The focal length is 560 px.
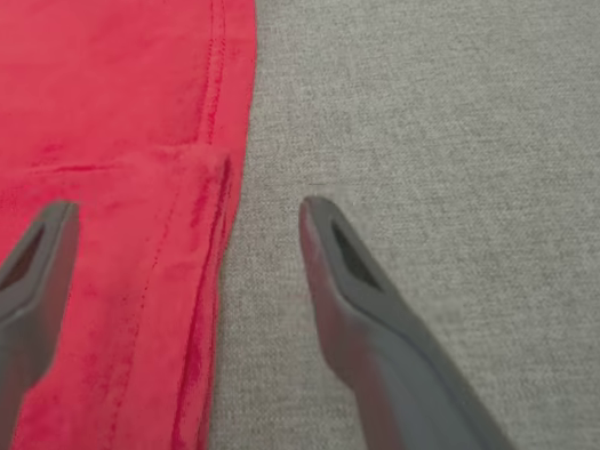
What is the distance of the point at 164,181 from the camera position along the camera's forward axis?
16.5cm

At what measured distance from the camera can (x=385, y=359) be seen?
0.08 metres

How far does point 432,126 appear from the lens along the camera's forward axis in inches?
7.24

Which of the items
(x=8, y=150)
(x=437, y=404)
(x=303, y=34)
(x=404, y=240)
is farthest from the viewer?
(x=303, y=34)

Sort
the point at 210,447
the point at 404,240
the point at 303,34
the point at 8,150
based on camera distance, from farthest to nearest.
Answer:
the point at 303,34
the point at 8,150
the point at 404,240
the point at 210,447

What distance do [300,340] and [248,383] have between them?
1.6 cm

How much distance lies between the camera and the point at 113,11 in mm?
227

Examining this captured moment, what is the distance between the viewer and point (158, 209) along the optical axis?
160 millimetres

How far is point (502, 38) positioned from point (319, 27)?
0.216ft

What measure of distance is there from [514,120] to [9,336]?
0.16m

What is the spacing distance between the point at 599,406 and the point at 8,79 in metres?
0.21

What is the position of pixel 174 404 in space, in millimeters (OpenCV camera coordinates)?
(-28, 40, 124)

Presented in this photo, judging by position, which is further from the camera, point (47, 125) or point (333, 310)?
point (47, 125)

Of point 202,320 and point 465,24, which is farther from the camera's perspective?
point 465,24

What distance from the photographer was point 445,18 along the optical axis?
0.22 m

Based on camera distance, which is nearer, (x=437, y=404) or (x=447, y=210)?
(x=437, y=404)

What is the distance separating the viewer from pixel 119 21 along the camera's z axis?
0.733 feet

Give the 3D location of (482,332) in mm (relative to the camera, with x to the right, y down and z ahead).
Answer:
(43, 25, 142)

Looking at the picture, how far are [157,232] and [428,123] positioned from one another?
9.2 cm

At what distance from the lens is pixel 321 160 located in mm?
176

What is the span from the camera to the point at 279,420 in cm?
13.0

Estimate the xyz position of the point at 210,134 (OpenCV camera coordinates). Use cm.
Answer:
(-2.8, -3.0, 17.8)

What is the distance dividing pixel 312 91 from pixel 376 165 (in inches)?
1.56
